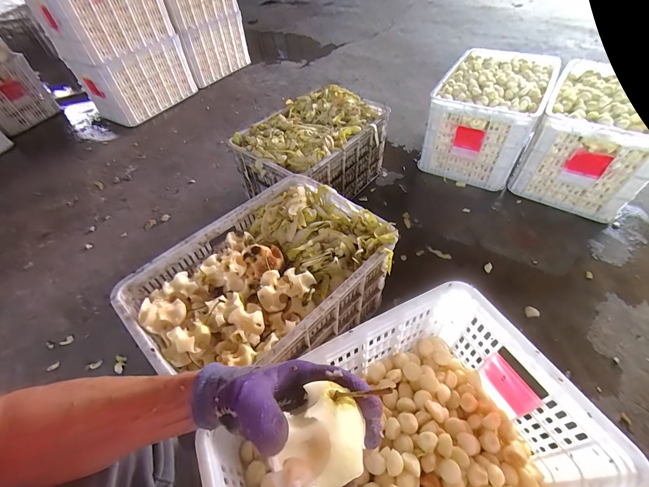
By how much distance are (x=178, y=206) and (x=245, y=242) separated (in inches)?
23.70

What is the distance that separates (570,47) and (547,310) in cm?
221.7

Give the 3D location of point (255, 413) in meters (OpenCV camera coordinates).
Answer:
(-0.048, 0.118, 0.209)

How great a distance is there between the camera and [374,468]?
1.662ft

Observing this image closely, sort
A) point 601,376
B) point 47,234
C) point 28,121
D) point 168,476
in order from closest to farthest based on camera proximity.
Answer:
1. point 168,476
2. point 601,376
3. point 47,234
4. point 28,121

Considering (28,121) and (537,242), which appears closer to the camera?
(537,242)

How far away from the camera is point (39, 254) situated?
1068 mm

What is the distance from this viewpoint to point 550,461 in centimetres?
53.0

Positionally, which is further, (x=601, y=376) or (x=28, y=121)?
(x=28, y=121)

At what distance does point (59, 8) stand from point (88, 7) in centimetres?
10.8

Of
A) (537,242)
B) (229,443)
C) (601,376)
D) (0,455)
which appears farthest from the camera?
(537,242)

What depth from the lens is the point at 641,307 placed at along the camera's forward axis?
32.86 inches

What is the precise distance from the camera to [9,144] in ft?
5.138

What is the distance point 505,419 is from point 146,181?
1.492 metres

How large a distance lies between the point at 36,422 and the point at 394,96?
6.131ft

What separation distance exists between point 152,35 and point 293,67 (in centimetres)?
86.3

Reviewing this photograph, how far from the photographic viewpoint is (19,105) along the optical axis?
5.546 feet

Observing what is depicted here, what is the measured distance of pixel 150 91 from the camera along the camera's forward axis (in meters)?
1.682

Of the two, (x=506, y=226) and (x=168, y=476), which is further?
(x=506, y=226)

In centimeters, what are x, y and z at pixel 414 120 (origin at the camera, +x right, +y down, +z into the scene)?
(47.8, -65.2, 160.3)

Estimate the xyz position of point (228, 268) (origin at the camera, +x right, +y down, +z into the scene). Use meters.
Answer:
(-0.198, 0.051, 0.627)

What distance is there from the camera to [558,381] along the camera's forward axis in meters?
0.458

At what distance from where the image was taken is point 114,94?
1540mm
